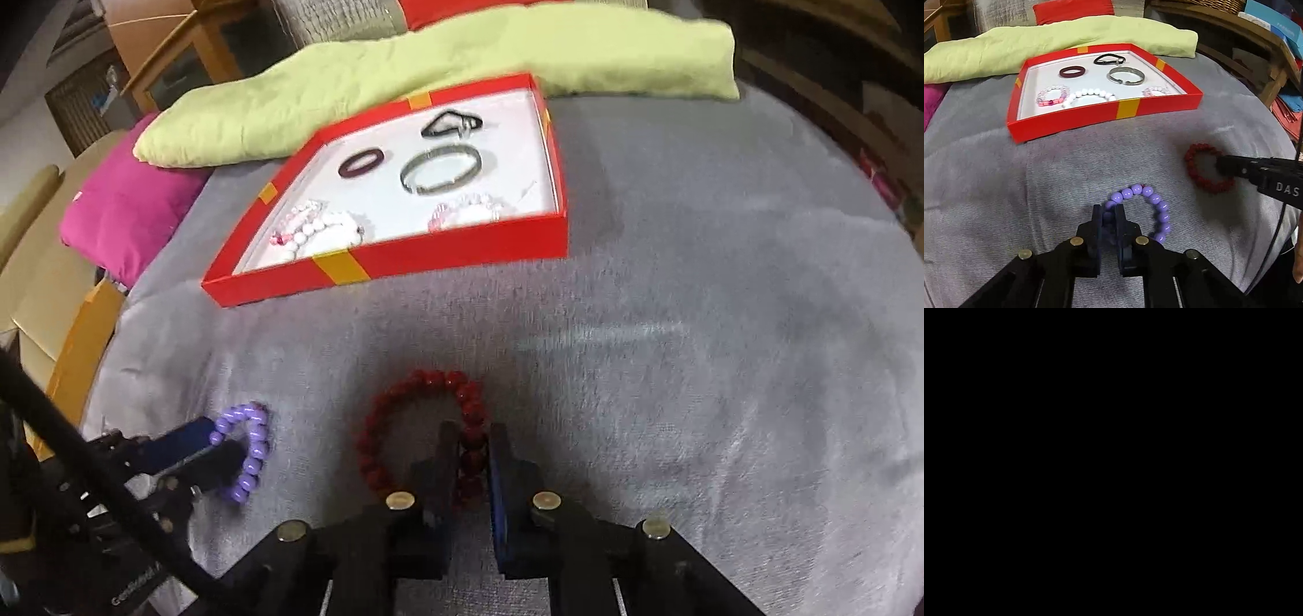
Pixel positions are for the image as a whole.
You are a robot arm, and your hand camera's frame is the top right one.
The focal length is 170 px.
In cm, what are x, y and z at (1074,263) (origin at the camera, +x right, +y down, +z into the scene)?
(-1.8, 5.2, 6.3)

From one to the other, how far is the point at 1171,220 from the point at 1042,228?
0.108 metres

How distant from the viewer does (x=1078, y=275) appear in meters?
0.062

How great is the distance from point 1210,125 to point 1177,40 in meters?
0.357

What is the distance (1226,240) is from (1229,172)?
0.228 feet

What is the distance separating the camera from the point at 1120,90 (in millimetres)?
238

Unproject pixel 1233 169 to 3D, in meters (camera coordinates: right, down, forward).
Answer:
(0.122, 0.013, 0.134)

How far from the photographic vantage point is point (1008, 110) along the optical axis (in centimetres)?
16.5

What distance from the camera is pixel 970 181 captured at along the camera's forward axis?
13.4 cm

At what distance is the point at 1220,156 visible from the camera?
15.3 centimetres

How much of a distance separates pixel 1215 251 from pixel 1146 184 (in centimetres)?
9.3

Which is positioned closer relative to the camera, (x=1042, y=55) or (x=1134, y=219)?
(x=1134, y=219)

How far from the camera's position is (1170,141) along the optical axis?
0.592ft

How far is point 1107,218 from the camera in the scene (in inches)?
4.70

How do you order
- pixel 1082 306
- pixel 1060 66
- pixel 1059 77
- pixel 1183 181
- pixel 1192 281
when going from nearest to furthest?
pixel 1192 281
pixel 1082 306
pixel 1183 181
pixel 1059 77
pixel 1060 66

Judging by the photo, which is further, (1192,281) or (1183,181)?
(1183,181)

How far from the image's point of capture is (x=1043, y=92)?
232mm
